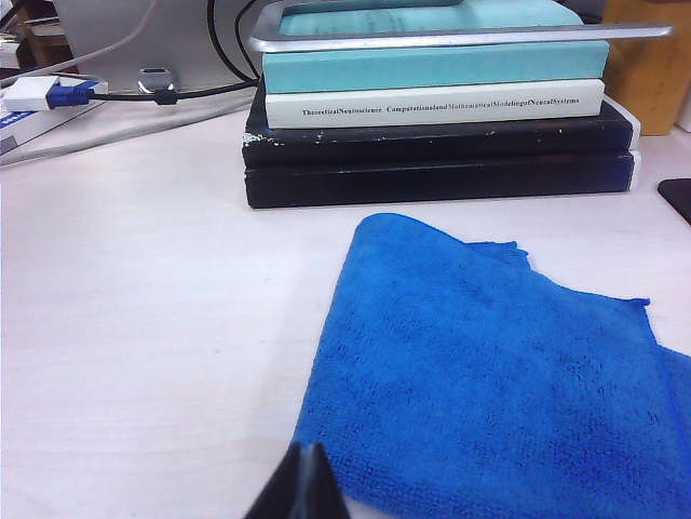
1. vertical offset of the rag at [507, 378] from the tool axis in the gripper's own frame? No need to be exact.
79 millimetres down
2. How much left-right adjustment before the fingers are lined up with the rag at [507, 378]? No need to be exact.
77 millimetres right
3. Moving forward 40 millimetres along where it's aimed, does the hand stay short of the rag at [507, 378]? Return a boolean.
true
